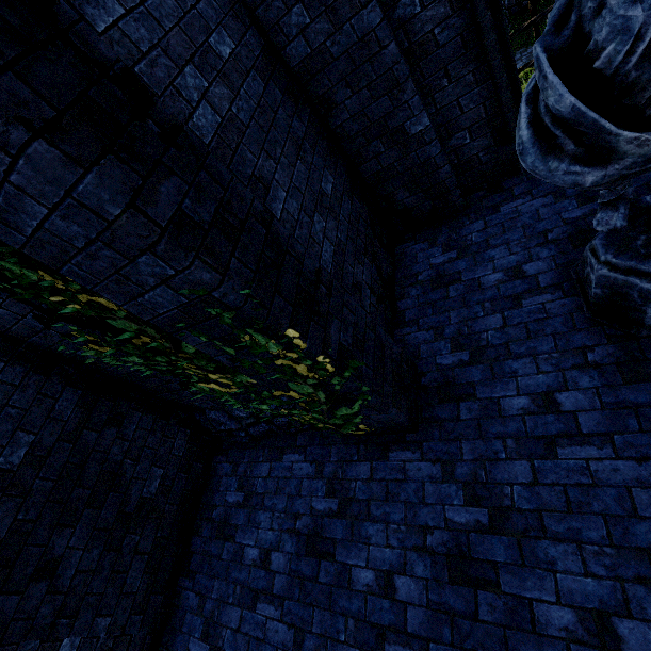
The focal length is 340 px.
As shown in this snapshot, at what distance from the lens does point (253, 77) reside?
10.2 feet

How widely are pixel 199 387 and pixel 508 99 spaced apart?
4.38 meters

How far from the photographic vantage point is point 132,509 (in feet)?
13.7

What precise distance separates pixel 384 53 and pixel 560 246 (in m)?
2.68

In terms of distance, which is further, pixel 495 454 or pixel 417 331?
pixel 417 331

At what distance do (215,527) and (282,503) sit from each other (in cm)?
116

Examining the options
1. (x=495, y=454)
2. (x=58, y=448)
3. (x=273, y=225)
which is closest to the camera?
(x=273, y=225)

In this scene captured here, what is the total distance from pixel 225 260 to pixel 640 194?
163 inches

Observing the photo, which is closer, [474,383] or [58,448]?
[474,383]

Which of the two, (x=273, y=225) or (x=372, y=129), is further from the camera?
(x=372, y=129)

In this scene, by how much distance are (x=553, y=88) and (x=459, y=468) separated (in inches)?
113

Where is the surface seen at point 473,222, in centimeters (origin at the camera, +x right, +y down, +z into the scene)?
(197, -138, 455)

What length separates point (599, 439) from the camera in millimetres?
2692

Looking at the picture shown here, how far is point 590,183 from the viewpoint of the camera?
6.57 feet

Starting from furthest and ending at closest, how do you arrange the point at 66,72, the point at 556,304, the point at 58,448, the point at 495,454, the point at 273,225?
the point at 58,448
the point at 556,304
the point at 495,454
the point at 273,225
the point at 66,72

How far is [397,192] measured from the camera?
15.1 feet

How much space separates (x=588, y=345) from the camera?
3.05 meters

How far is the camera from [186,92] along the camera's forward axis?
2368mm

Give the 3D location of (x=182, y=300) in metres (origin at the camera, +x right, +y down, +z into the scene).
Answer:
(-0.84, -0.15, 1.99)

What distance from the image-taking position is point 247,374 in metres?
2.81

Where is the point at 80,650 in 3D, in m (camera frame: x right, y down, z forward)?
(-2.52, 3.33, 3.51)

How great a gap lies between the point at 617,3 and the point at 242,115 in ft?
7.93

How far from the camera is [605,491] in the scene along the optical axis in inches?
99.4
